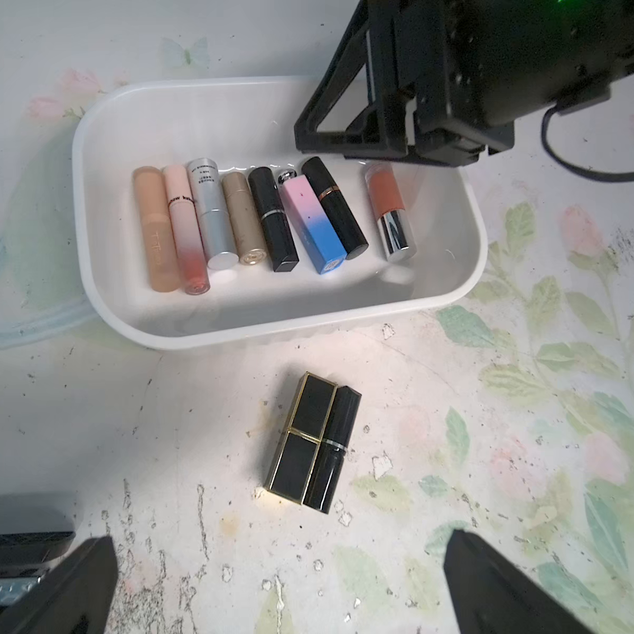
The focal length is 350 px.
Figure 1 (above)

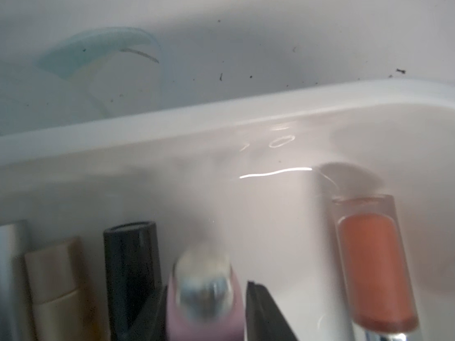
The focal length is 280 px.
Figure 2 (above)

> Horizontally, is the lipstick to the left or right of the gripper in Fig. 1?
left
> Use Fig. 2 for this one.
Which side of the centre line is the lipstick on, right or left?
right
